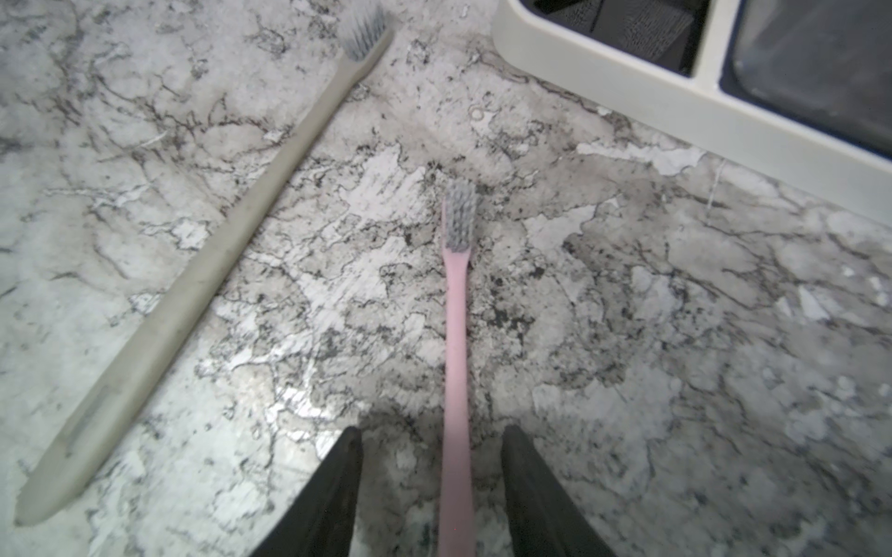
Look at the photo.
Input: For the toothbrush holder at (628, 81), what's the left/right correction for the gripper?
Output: right 6.2cm
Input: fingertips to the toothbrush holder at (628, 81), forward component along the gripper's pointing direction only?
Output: 5.4cm
